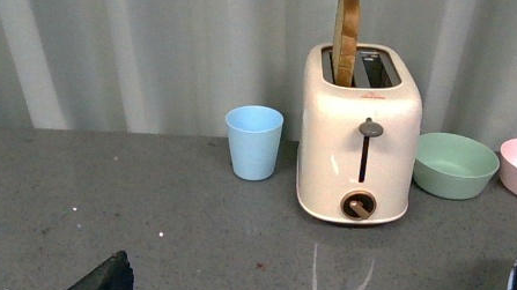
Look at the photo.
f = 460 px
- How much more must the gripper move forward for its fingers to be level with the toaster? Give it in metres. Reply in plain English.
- Roughly 0.349 metres.
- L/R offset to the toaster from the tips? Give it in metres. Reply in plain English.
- Should be 0.074 metres to the right.
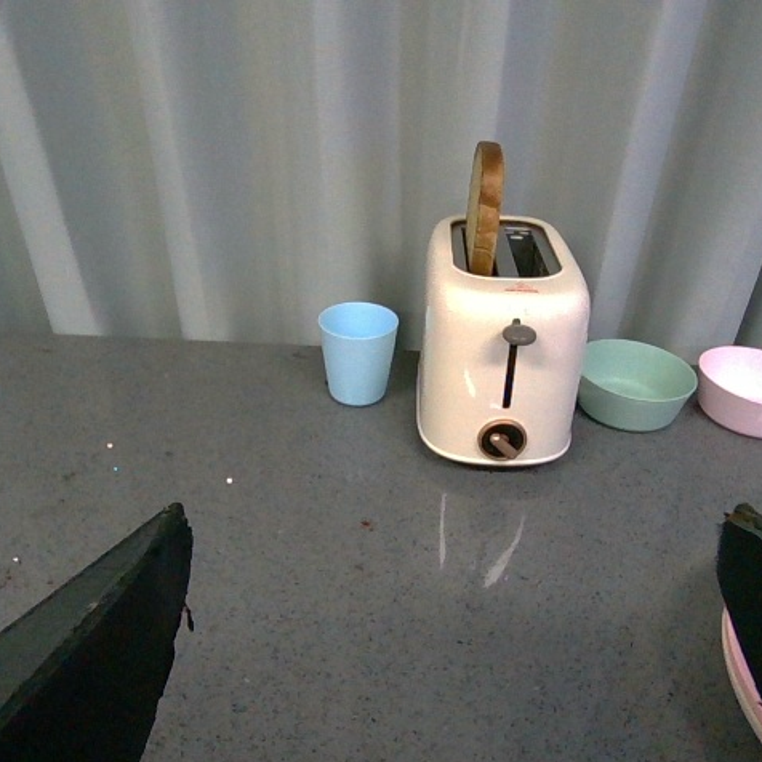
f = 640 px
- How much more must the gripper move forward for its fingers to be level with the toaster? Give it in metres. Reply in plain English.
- Roughly 0.361 metres.
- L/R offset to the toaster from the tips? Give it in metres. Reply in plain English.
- Should be 0.074 metres to the right.
